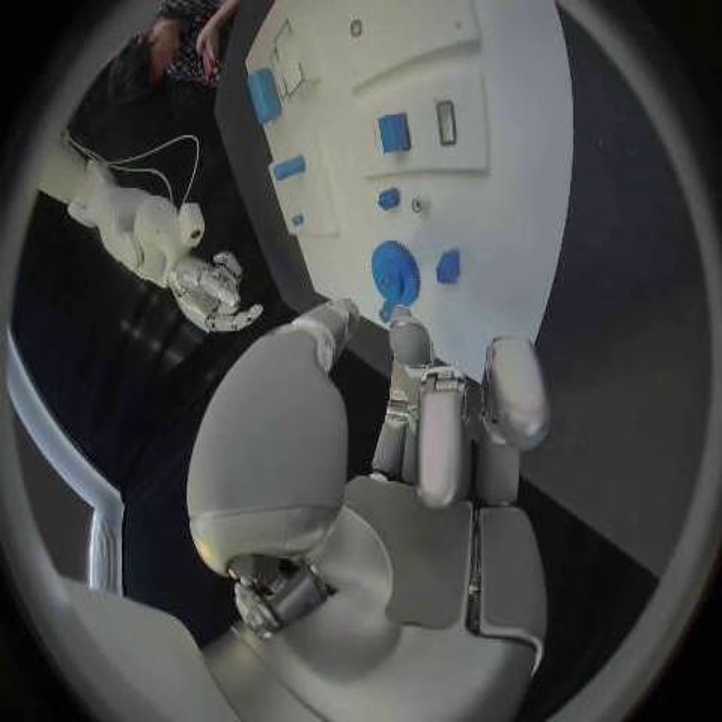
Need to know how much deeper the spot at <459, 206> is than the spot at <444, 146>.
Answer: 2.5cm.
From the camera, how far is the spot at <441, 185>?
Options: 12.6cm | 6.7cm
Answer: 12.6cm
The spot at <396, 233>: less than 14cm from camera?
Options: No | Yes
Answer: No
